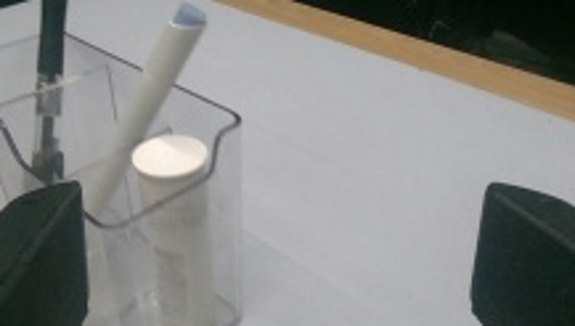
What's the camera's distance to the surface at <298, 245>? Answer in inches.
Approximately 11.8 inches.
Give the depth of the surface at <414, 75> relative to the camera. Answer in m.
Approximately 0.472 metres.
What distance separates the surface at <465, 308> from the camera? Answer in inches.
Approximately 10.7 inches.
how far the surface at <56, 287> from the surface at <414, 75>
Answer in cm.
Approximately 42.4 centimetres.
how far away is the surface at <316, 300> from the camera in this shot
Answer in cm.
Approximately 26.9 centimetres.
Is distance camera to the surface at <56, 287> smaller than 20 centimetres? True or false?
True.
